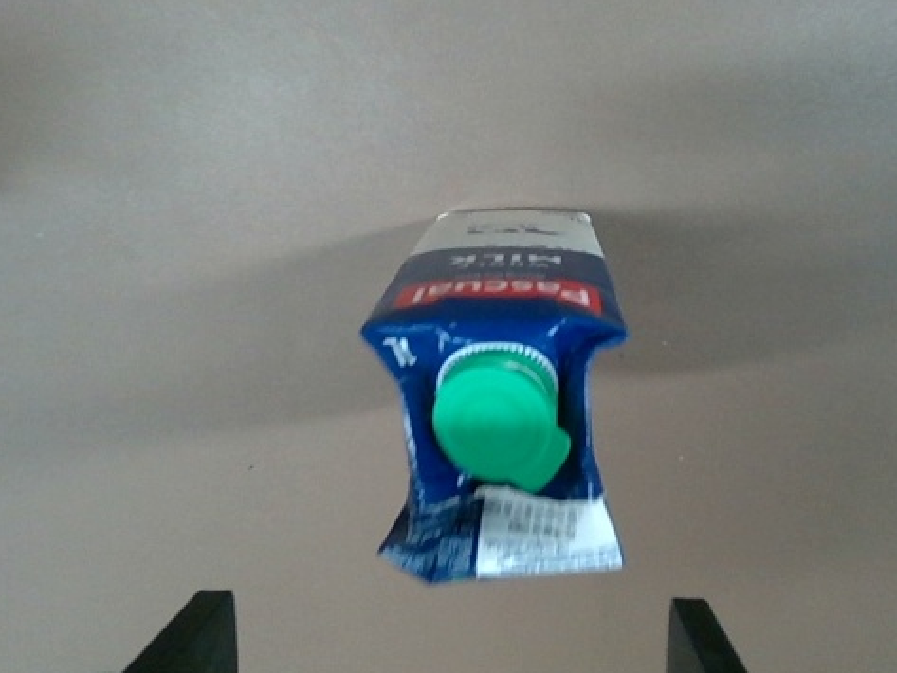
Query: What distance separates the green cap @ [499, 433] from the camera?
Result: Estimated at 7.1in.
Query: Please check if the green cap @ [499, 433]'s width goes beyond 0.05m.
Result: No.
